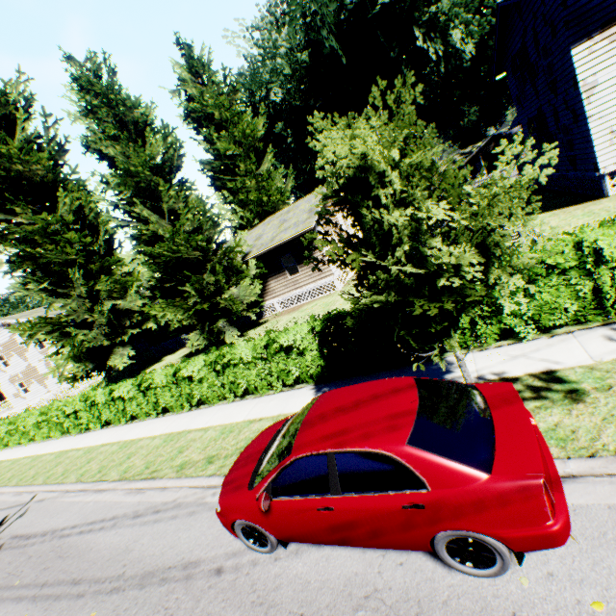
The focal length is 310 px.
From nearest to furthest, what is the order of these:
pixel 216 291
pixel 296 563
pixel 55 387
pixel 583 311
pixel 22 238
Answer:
pixel 296 563
pixel 583 311
pixel 216 291
pixel 22 238
pixel 55 387

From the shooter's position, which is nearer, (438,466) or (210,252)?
(438,466)

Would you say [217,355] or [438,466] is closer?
[438,466]

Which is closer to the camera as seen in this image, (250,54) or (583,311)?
(583,311)

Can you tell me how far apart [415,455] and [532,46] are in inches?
816

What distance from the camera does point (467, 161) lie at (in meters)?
51.6

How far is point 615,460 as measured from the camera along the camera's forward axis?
362cm

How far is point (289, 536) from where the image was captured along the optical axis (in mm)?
4289

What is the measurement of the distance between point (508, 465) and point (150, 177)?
19668mm

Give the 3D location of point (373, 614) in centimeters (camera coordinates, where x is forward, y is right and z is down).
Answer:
(339, 73, 337)

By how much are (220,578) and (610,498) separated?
5.20 meters

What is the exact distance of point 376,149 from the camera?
3.65 m

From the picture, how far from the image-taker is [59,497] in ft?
32.8

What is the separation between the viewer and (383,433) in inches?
140

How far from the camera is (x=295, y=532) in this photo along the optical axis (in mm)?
4172

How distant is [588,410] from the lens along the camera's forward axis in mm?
4355

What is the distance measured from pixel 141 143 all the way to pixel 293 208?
10.4 m

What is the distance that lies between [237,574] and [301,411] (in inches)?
97.7

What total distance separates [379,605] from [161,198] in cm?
2058

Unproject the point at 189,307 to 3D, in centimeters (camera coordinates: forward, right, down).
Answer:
(1836, -709, -3)

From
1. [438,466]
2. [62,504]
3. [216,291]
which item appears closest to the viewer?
[438,466]

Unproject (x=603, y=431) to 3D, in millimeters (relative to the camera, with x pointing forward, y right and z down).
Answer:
(3988, 3832, 1602)

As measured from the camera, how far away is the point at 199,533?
5.69 m
